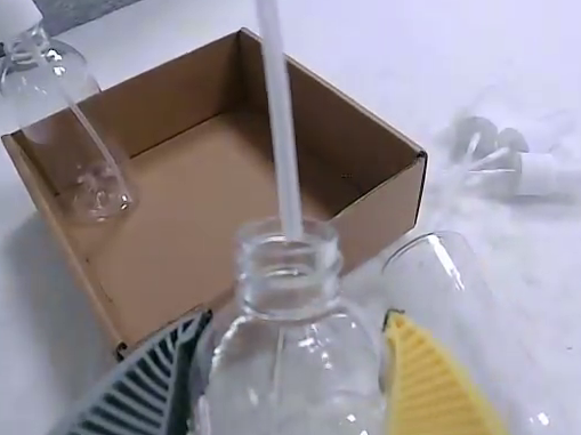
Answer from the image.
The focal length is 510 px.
is the camera less than 0.2 m away from the spot at (368, 150)
Options: No | Yes

No

From the open cardboard box @ (200, 162), how far is the spot at (443, 152)?
Options: 0.148 m | 0.255 m | 0.085 m

0.148 m

The open cardboard box @ (200, 162) is how far from the camera?
Options: 0.092 m | 0.171 m | 0.315 m | 0.050 m

0.315 m

Distance of the spot at (456, 89) from the lens?
Options: 0.353 m | 1.512 m | 0.731 m

0.353 m

Which sits closer to the camera, the spot at (177, 305) or the spot at (443, 152), in this frame?
Options: the spot at (177, 305) | the spot at (443, 152)

the spot at (177, 305)

Is the spot at (269, 112) farther from the camera than the spot at (55, 80)?
Options: Yes | No

Yes

